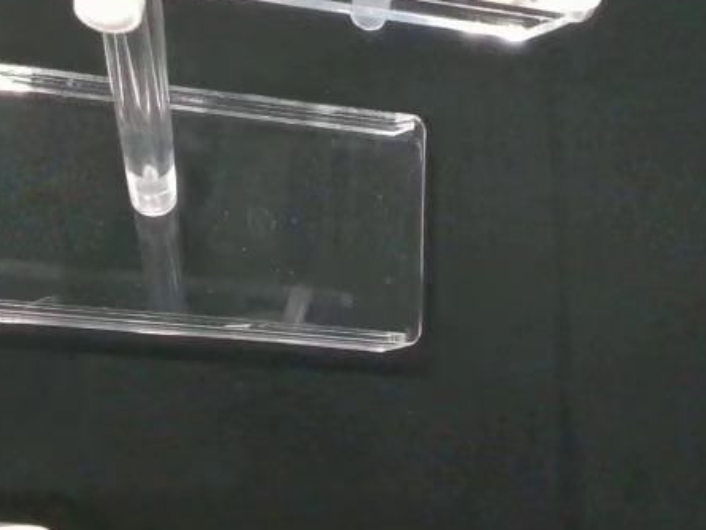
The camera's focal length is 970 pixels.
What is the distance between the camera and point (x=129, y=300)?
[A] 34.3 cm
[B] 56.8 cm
A
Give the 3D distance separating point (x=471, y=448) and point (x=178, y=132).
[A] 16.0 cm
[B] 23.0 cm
A
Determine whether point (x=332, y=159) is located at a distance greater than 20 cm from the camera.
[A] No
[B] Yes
B
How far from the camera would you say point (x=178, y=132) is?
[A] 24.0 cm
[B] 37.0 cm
B
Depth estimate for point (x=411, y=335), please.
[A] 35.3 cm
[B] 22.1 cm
A
